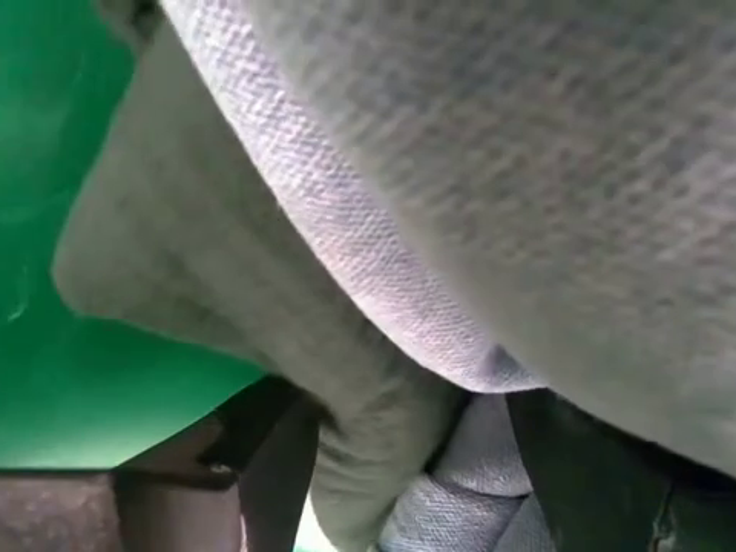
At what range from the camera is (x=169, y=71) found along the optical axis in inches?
2.59

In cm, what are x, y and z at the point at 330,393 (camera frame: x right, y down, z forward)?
(-0.7, 2.2, 9.1)

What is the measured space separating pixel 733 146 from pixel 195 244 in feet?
0.222

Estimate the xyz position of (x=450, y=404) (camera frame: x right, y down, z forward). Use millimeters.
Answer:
(16, 25, 97)

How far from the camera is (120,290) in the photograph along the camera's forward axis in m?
0.080

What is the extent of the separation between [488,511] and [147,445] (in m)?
0.070

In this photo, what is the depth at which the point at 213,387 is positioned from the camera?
0.099m

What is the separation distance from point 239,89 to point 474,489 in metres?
0.088

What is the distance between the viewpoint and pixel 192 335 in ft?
0.291

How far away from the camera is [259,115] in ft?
0.170

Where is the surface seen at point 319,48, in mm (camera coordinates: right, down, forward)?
(-4, -20, 44)

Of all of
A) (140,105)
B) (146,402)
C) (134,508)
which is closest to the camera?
(134,508)

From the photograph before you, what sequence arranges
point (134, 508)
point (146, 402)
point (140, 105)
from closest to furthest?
point (134, 508)
point (140, 105)
point (146, 402)

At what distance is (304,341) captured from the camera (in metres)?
0.086

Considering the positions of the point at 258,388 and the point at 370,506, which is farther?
the point at 370,506

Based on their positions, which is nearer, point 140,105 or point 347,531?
point 140,105

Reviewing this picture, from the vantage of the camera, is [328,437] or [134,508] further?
[328,437]

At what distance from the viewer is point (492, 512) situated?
103 mm

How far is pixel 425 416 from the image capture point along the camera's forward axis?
0.097 metres

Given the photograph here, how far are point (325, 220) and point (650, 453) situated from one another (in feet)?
0.160

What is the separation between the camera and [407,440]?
3.91 inches

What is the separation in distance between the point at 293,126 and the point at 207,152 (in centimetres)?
2.3

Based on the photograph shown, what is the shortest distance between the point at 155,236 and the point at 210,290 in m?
0.012
